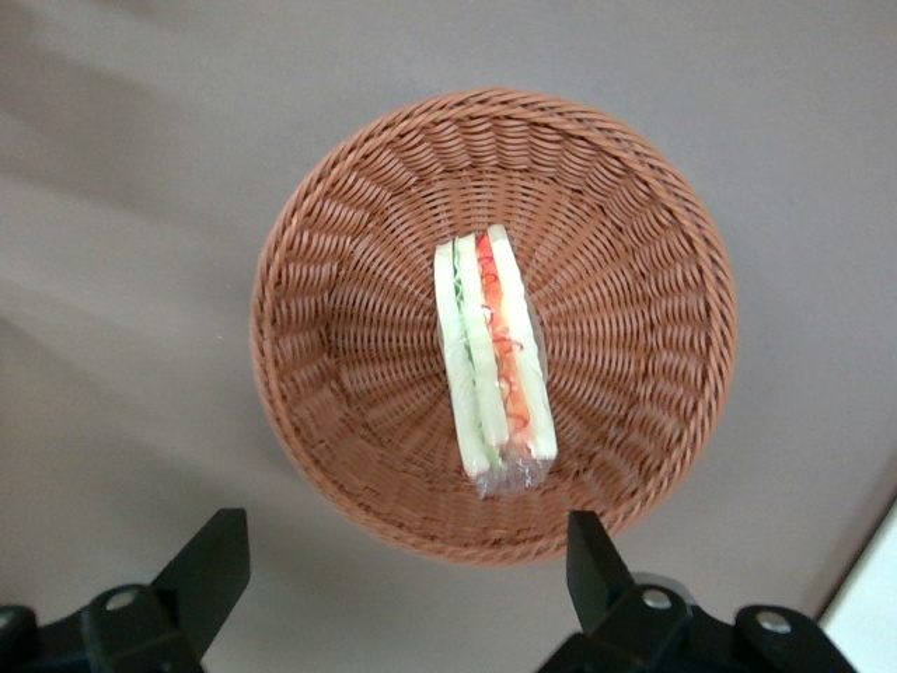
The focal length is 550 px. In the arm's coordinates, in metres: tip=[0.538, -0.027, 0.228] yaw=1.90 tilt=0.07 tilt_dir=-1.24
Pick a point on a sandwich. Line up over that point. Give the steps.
Sandwich: pixel (489, 352)
Going straight down, the gripper lands at: (455, 364)
Offset right in the image ≈ 0.024 m
Offset up in the image ≈ 0.027 m
Image right, in the arm's axes = (cos(yaw), sin(yaw)) = (cos(1.90), sin(1.90)) = (-0.323, 0.946)
Image up, in the arm's axes = (-sin(yaw), cos(yaw)) = (-0.946, -0.323)
Move = offset right * image right + offset up * image up = 0.024 * (-0.323, 0.946) + 0.027 * (-0.946, -0.323) = (-0.033, 0.014) m
New position = tip + move = (0.538, -0.027) + (-0.033, 0.014) = (0.505, -0.013) m
Length of the move = sqrt((-0.033)^2 + 0.014^2) = 0.036 m
Lined up to begin with (within 0.02 m)? 0.036 >= 0.02, so no
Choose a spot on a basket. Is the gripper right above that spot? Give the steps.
Basket: pixel (631, 281)
Going straight down, the gripper lands at: (455, 364)
Offset right in the image ≈ 0.116 m
Offset up in the image ≈ 0.059 m
Image right, in the arm's axes = (cos(yaw), sin(yaw)) = (cos(1.90), sin(1.90)) = (-0.323, 0.946)
Image up, in the arm's axes = (-sin(yaw), cos(yaw)) = (-0.946, -0.323)
Move = offset right * image right + offset up * image up = 0.116 * (-0.323, 0.946) + 0.059 * (-0.946, -0.323) = (-0.093, 0.091) m
New position = tip + move = (0.538, -0.027) + (-0.093, 0.091) = (0.445, 0.064) m
Length of the move = sqrt((-0.093)^2 + 0.091^2) = 0.130 m
Lined up (within 0.02 m)? 0.130 >= 0.02, so no
